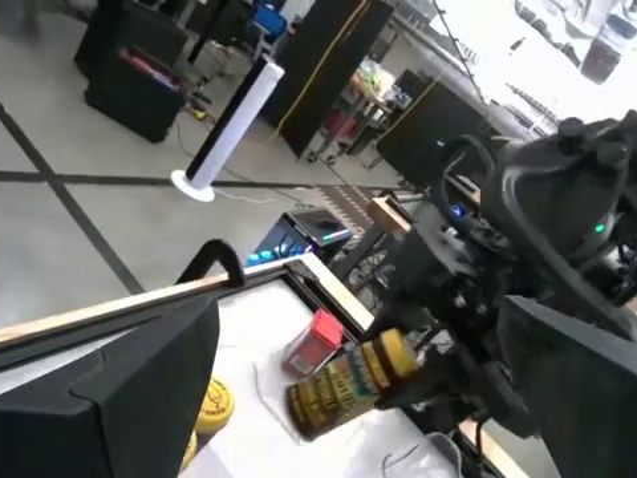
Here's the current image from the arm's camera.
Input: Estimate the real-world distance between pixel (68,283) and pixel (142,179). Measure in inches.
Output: 39.3 inches.
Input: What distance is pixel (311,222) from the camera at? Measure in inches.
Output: 80.4 inches.
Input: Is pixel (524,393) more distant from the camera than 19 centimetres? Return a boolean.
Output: False
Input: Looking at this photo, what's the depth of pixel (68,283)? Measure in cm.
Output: 156.5 centimetres.
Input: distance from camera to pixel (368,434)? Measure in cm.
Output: 60.3 centimetres.
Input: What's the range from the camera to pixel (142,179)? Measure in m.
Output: 2.430 metres.
